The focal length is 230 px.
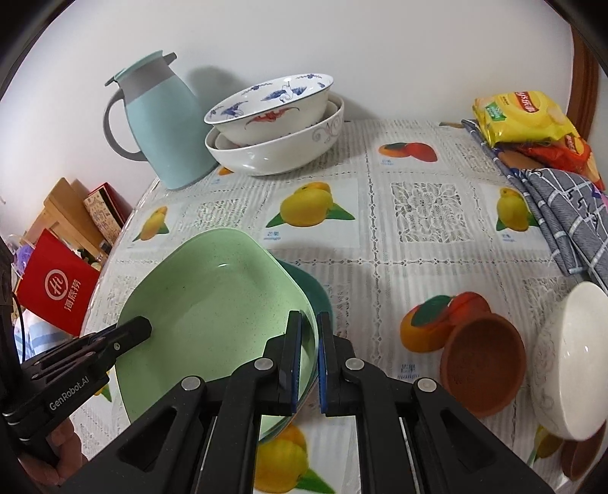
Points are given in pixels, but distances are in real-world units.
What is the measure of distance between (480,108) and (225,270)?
1.383ft

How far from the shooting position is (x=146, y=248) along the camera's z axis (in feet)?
0.900

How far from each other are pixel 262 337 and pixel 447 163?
0.974 feet

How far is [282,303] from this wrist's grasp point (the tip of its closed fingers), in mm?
29

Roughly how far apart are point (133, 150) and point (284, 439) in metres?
0.641

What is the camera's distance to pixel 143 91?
203 millimetres

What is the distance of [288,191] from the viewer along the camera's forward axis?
0.266 metres

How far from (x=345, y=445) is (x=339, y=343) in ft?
0.324

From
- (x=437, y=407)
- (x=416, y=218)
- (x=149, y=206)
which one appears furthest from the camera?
(x=149, y=206)

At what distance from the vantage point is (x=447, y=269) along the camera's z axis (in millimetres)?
178

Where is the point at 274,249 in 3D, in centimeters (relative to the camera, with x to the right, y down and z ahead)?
(-3.3, -1.0, 22.2)

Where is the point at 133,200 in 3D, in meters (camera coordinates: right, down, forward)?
(-0.539, -0.181, 0.554)

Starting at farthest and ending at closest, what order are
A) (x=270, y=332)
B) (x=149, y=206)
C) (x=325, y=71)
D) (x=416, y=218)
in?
(x=149, y=206) → (x=325, y=71) → (x=416, y=218) → (x=270, y=332)

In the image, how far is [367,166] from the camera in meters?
0.267

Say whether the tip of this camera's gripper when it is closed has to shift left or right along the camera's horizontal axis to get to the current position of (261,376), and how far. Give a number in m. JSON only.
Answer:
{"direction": "left", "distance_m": 0.017}

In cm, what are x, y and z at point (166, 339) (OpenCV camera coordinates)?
(-11.5, 6.5, 15.6)

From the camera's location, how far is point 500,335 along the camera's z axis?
11.6 centimetres

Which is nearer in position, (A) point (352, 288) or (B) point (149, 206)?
(A) point (352, 288)

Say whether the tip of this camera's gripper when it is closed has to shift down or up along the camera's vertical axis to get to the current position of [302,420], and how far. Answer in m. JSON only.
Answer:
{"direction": "down", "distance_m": 0.078}

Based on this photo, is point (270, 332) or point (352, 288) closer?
point (270, 332)

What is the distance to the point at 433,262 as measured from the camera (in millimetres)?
184

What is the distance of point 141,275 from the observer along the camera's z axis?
0.248 metres

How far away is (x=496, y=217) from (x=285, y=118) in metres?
0.255

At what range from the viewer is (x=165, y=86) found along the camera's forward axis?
8.65 inches

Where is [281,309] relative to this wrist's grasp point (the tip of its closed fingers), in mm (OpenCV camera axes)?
(-19, -4, 19)

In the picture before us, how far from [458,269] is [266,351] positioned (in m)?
0.173

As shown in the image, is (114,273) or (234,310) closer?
(234,310)
